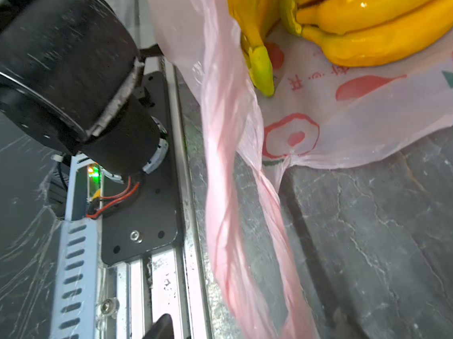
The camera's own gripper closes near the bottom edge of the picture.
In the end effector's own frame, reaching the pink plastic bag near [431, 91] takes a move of 151 mm right, 42 mm up and 182 mm forward.
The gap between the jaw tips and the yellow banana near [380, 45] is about 241 mm.
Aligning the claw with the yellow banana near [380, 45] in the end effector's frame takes 107 mm right and 76 mm up.
